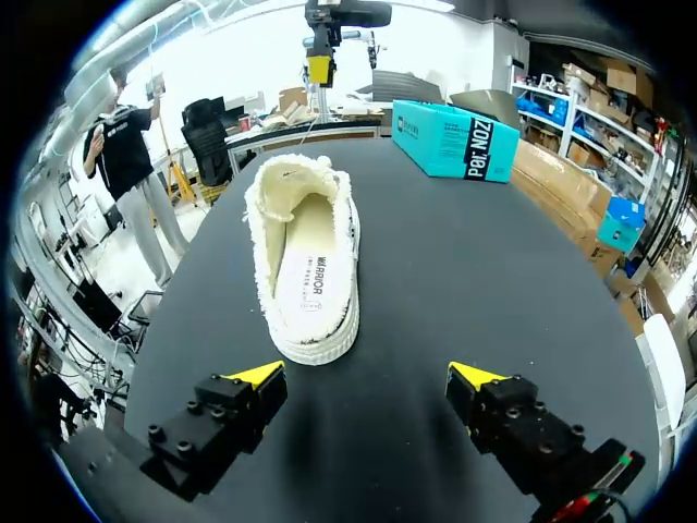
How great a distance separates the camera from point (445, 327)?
0.198 meters

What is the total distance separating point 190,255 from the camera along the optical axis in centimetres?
27.9

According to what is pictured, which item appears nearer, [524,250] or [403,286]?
[403,286]

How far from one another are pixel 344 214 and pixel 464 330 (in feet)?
0.485

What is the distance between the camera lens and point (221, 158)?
147.3cm

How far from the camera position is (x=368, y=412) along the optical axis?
0.148 metres

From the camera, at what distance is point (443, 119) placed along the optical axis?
338 millimetres

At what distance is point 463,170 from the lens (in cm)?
42.4

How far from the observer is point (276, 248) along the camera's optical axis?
0.200 meters

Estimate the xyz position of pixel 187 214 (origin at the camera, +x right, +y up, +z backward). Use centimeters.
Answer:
(-209.6, 76.3, -206.6)

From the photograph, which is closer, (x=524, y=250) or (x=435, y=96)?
(x=524, y=250)

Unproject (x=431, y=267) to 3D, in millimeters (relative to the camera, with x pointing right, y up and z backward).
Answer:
(78, 12, -252)

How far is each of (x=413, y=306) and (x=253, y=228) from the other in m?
0.161

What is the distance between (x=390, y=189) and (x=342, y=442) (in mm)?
384

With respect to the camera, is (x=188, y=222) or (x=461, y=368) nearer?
(x=461, y=368)

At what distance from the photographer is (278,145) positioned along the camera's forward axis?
3.984 ft

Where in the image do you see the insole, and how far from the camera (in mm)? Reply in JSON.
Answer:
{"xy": [312, 274], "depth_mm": 207}

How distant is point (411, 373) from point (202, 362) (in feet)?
0.634
